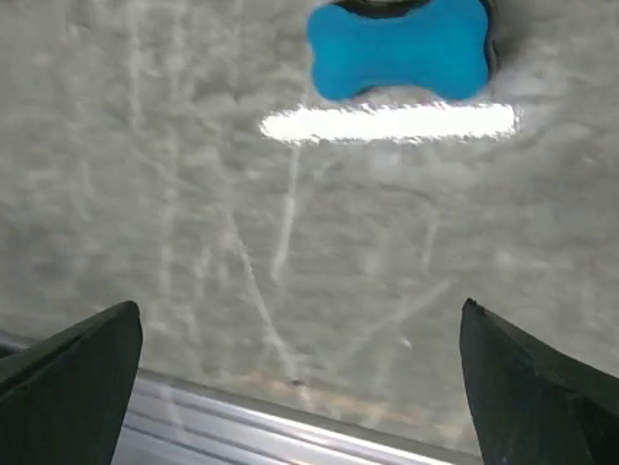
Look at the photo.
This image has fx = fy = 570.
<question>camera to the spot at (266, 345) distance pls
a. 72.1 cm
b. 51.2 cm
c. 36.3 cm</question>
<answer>c</answer>
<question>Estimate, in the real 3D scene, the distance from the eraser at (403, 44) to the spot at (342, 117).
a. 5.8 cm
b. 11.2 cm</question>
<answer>a</answer>
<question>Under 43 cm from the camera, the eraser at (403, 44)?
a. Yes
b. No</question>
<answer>a</answer>
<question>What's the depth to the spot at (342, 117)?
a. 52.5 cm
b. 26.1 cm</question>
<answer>b</answer>
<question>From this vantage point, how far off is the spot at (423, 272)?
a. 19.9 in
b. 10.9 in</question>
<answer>b</answer>
